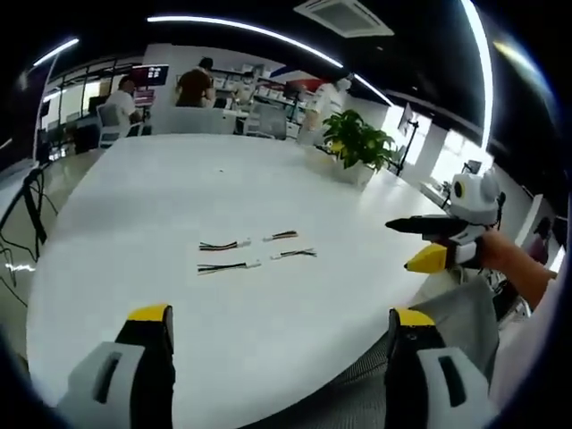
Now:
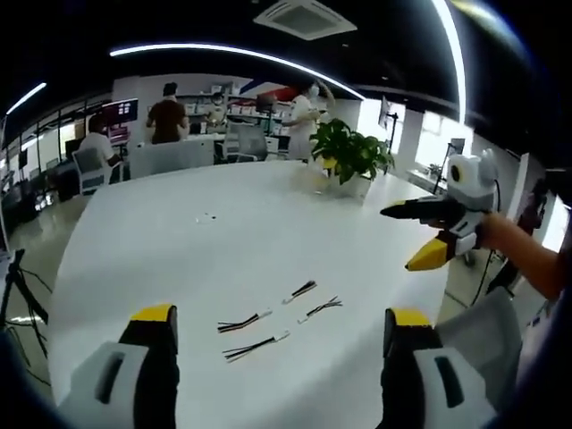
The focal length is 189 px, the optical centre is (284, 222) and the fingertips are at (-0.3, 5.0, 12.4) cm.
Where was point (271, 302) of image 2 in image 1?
[252, 236]
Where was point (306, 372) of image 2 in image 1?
[266, 300]
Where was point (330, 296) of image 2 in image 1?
[307, 246]
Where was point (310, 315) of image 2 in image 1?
[284, 255]
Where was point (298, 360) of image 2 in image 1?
[262, 287]
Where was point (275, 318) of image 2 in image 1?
[251, 250]
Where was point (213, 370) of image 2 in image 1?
[185, 279]
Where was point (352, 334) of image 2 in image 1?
[320, 281]
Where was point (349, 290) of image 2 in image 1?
[327, 246]
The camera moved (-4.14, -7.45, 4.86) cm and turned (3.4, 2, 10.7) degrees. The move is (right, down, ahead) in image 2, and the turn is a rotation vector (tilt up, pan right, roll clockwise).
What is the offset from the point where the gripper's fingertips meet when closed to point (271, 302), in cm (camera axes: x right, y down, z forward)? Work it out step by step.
Match in image 1: (252, 236)
Lens distortion: too large to triangulate
Depth ≈ 30.0 cm
Right of the camera ≈ -2.2 cm
Down from the camera ≈ 13.7 cm
Offset = (right, down, depth) - fingertips = (-2.2, 13.7, 30.0) - (-0.3, 5.0, 12.4) = (-1.9, 8.7, 17.6) cm
If I closed now, would that point be between the fingertips? no
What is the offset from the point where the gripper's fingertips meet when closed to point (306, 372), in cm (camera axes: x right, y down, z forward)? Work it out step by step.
Match in image 1: (266, 300)
Lens distortion: too large to triangulate
Depth ≈ 19.6 cm
Right of the camera ≈ 3.0 cm
Down from the camera ≈ 20.4 cm
Offset = (right, down, depth) - fingertips = (3.0, 20.4, 19.6) - (-0.3, 5.0, 12.4) = (3.3, 15.4, 7.2) cm
If I closed now, would that point be between the fingertips? no
